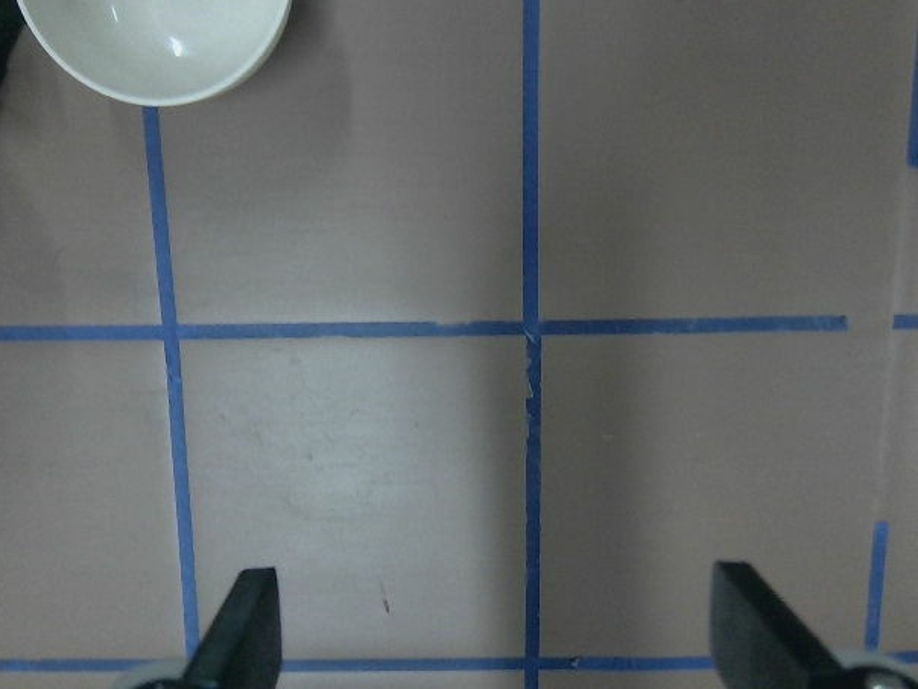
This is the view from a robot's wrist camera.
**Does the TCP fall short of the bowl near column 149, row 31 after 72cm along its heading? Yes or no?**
No.

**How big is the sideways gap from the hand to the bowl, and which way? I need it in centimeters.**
19.1cm left.

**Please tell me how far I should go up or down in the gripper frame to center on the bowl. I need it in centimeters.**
20.7cm up.

